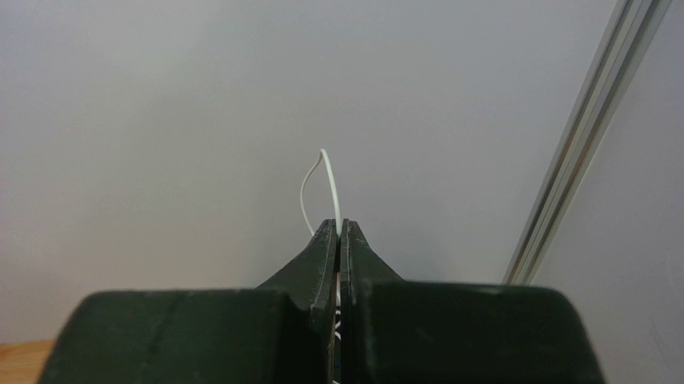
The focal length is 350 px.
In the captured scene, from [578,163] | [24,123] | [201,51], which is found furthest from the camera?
[578,163]

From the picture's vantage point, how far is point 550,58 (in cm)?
37.9

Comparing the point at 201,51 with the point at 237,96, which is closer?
the point at 201,51

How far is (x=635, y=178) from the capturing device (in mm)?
382

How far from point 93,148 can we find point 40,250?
20.6cm

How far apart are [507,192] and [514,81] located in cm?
16.7

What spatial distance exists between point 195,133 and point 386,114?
0.222 metres

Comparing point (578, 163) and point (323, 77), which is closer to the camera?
point (323, 77)

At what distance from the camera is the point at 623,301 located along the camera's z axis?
0.405 metres

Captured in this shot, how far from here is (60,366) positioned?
3.1cm

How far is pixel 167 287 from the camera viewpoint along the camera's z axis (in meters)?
0.546

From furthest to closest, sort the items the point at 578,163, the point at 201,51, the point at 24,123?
1. the point at 578,163
2. the point at 24,123
3. the point at 201,51

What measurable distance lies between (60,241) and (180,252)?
0.516 feet

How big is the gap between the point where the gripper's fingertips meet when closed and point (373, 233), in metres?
0.372

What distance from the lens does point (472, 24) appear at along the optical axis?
1.151ft

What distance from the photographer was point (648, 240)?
0.370 m

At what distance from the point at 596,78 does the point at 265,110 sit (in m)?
0.380

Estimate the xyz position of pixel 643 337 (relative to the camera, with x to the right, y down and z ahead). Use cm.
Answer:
(34.3, 16.5, 38.3)

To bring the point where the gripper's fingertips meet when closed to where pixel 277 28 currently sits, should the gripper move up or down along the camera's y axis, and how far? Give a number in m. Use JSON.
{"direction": "up", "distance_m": 0.177}

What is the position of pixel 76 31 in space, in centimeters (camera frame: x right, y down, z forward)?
(-24.8, -15.1, 32.3)

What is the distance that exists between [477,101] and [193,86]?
0.319 meters

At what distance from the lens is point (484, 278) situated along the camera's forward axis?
1.998 ft

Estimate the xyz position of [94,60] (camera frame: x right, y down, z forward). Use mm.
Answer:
(-242, -130, 340)

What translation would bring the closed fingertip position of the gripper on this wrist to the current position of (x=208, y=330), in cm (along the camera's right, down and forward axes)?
(-1.1, -0.4, -11.7)

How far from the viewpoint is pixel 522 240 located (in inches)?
21.58

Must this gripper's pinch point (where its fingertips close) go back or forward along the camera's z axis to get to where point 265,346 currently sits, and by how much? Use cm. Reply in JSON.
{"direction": "back", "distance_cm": 11.7}
